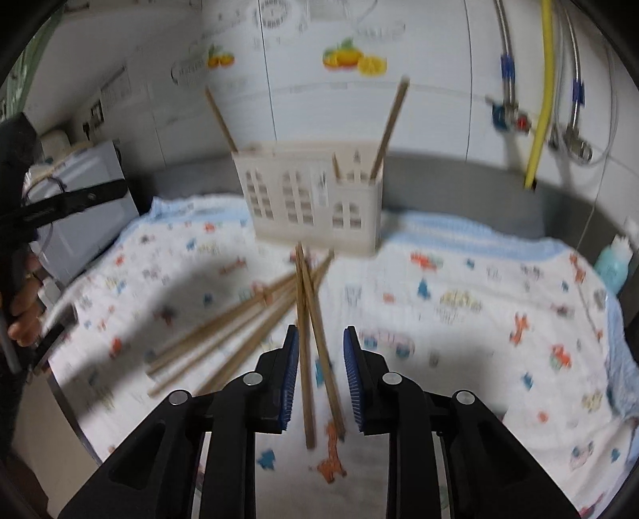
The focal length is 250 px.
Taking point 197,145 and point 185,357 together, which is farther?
point 197,145

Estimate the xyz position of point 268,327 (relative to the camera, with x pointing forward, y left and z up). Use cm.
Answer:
(25.1, 5.3, -5.9)

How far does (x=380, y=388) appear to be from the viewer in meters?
0.076

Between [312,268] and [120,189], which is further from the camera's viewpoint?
[312,268]

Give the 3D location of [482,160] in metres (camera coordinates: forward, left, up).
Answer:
(0.309, -0.269, 0.183)

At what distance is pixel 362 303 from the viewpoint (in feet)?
0.881

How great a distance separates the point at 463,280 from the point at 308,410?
0.785 ft

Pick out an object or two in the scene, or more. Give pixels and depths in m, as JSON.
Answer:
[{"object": "utensil holder", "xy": [312, 200], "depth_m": 0.290}, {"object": "white quilted cloth", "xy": [479, 288], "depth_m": 0.262}]

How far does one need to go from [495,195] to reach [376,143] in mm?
228

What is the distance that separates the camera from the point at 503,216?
33.1cm

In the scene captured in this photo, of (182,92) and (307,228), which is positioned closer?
(307,228)

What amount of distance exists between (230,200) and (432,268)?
1.280ft

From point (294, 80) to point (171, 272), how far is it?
37.4 cm

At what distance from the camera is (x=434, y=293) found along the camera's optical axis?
26.7cm

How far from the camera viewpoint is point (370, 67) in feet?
0.889

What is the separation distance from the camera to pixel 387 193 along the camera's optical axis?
1.265 feet

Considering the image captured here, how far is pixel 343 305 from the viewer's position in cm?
27.0

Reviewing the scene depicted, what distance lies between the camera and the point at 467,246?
0.327 metres
